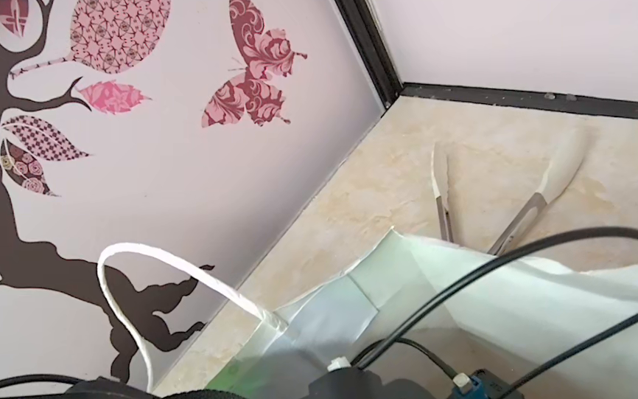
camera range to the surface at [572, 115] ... 59.7cm
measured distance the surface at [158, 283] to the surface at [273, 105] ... 29.4cm
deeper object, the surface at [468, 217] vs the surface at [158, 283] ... The surface at [158, 283]
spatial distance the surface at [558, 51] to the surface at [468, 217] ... 22.0cm
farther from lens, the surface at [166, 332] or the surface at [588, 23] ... The surface at [166, 332]
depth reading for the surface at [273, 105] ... 74.5cm
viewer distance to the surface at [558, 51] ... 61.7cm
